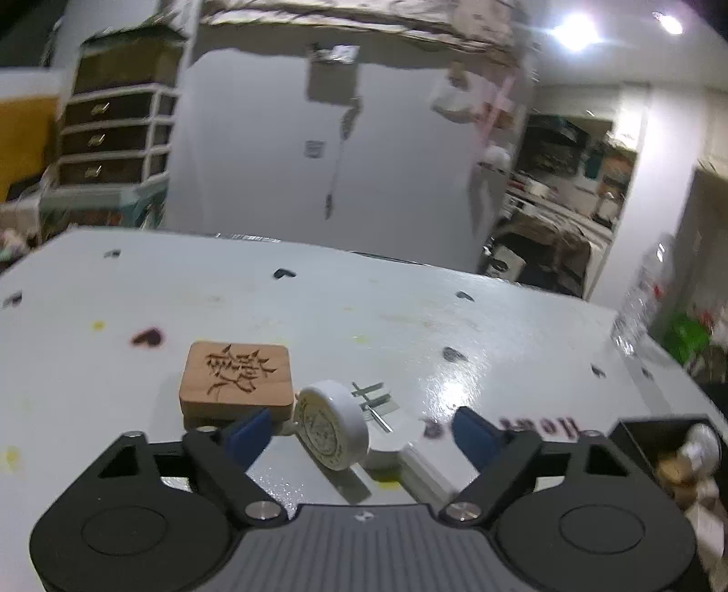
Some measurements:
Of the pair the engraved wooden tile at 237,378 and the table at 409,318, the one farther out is the table.
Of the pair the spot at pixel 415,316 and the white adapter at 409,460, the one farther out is the spot at pixel 415,316.
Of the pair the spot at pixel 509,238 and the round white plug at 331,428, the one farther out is the spot at pixel 509,238.
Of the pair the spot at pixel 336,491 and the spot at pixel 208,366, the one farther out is the spot at pixel 208,366.
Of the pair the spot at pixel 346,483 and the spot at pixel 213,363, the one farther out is the spot at pixel 213,363.
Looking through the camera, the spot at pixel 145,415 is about 18.9 centimeters away.
